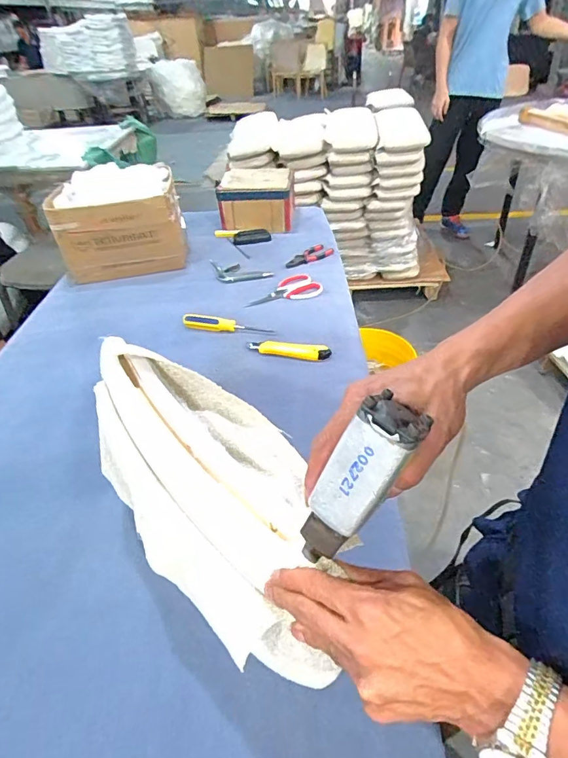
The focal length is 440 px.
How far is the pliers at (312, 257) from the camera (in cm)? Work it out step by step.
Opposite edges: (285, 265), (333, 249)
True size across the view ≈ 13.8 cm
Size in the image = √((333 − 285)² + (265 − 249)²) = 51 px
Depth = focal length × true size ÷ size in the image = 440 × 13.8 ÷ 51 = 119.1 cm
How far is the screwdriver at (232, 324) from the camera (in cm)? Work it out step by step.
Opposite edges: (182, 319), (275, 333)
True size across the view ≈ 20.0 cm
Size in the image = √((275 − 182)² + (333 − 319)²) = 94 px
Depth = focal length × true size ÷ size in the image = 440 × 20.0 ÷ 94 = 93.6 cm
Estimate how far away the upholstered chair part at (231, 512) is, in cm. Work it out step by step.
Opposite edges: (141, 346), (311, 689)
True size across the view ≈ 38.4 cm
Size in the image = √((311 − 141)² + (689 − 346)²) = 383 px
Depth = focal length × true size ÷ size in the image = 440 × 38.4 ÷ 383 = 44.1 cm
